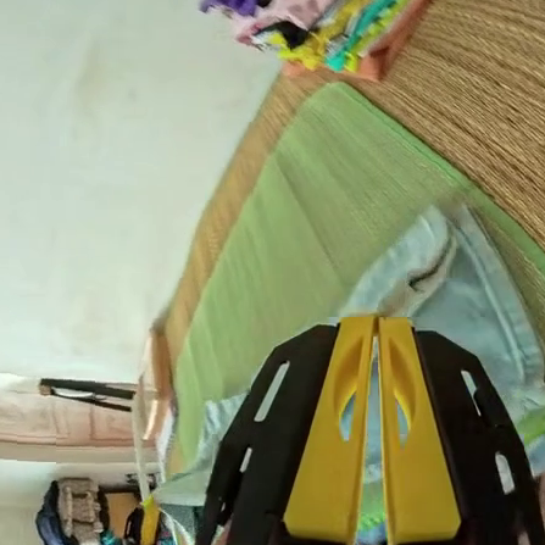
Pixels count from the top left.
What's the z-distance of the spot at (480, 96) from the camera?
0.370 m

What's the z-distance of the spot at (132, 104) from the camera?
1.032 m

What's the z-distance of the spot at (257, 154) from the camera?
1.013 m

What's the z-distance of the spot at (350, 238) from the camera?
0.551 m

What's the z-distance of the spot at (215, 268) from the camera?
1.134 m

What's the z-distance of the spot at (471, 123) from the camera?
0.378 m

